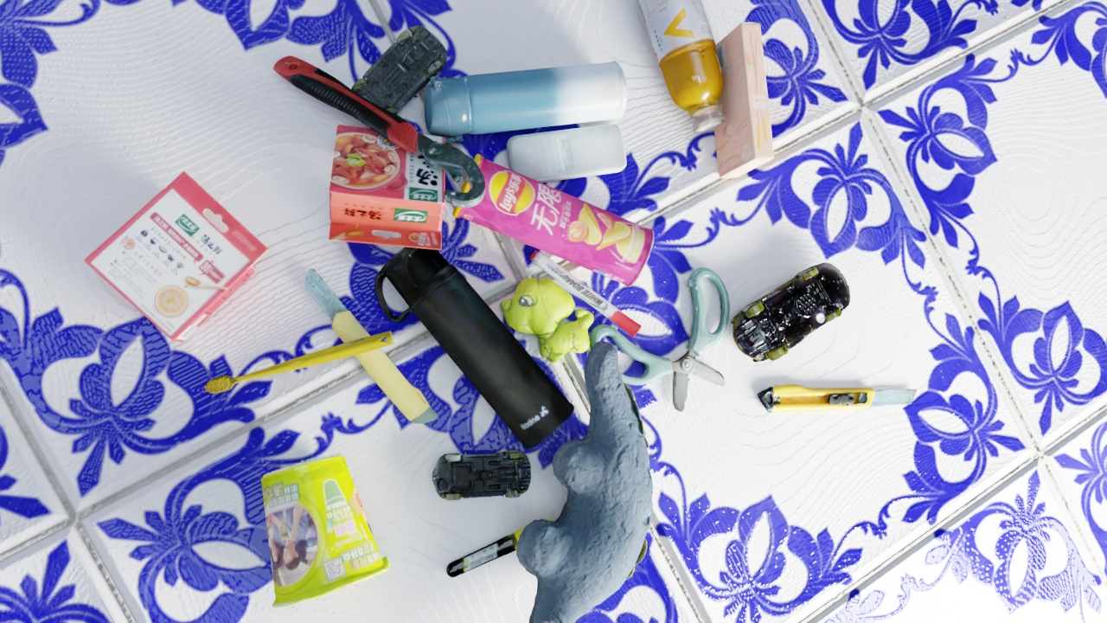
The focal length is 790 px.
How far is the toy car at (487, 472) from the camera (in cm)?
83.9
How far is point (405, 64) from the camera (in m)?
0.837
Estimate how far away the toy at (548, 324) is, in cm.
87.2
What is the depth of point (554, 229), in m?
0.826
